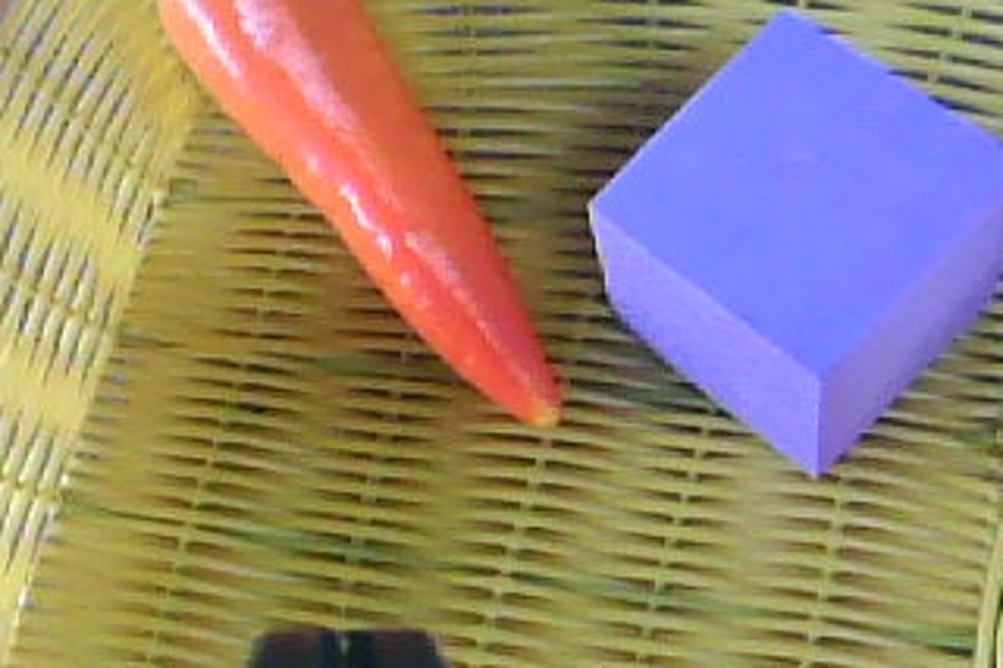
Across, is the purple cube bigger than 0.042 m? yes
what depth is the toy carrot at approx. 0.348 m
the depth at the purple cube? approx. 0.300 m
